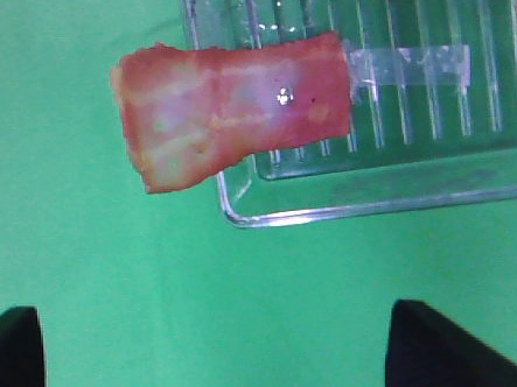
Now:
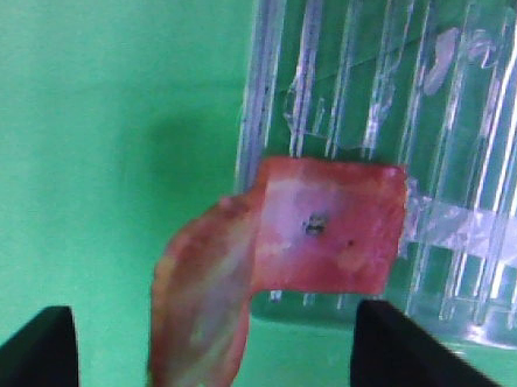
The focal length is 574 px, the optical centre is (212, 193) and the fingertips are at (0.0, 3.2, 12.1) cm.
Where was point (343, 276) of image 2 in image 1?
[316, 126]
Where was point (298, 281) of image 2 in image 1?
[284, 139]
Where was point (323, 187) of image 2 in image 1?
[282, 65]
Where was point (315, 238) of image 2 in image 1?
[288, 104]
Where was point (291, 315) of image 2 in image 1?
[290, 169]
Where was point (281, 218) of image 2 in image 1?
[258, 96]
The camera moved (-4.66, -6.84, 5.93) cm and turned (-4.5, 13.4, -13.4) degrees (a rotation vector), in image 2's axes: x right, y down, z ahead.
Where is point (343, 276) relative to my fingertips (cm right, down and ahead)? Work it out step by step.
Same point in image 1: (316, 126)
Lens distortion: small
With the camera's turn undone = (316, 126) rotated by (4.5, -13.4, 13.4) degrees = (200, 92)
Disparity in y = 92 - 276 = -184 px
Pixels from centre = 92 - 193 = -101 px
Depth = (focal length · move down - pixels from centre · move ahead) / disparity = (574 · (-6.84) - (-101) · 5.93) / (-184) = (-3926.16 - (-598.93)) / (-184) = -3327.23 / (-184) = 18.1 cm
Right of the camera = (x - centre x) · depth / focal length = (343 - 212) · 18.1 / 574 = 4.1 cm
Down from the camera = (y - centre y) · depth / focal length = (276 - 193) · 18.1 / 574 = 2.6 cm
Offset = (right, down, depth) - fingertips = (4.1, 2.6, 18.1) - (0.0, 3.2, 12.1) = (4.1, -0.6, 6.0) cm
Would closing now pinch that exact spot? no
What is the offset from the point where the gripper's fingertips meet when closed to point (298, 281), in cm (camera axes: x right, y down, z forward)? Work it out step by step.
Same point in image 1: (284, 139)
Lens distortion: small
With the camera's turn undone = (284, 139) rotated by (4.5, -13.4, 13.4) degrees = (166, 96)
Disparity in y = 96 - 281 = -185 px
Pixels from centre = 96 - 193 = -97 px
Depth = (focal length · move down - pixels from centre · move ahead) / disparity = (574 · (-6.84) - (-97) · 5.93) / (-185) = (-3926.16 - (-575.21)) / (-185) = -3350.95 / (-185) = 18.1 cm
Right of the camera = (x - centre x) · depth / focal length = (298 - 212) · 18.1 / 574 = 2.7 cm
Down from the camera = (y - centre y) · depth / focal length = (281 - 193) · 18.1 / 574 = 2.8 cm
Offset = (right, down, depth) - fingertips = (2.7, 2.8, 18.1) - (0.0, 3.2, 12.1) = (2.7, -0.4, 6.0) cm
Would closing now pinch that exact spot? no
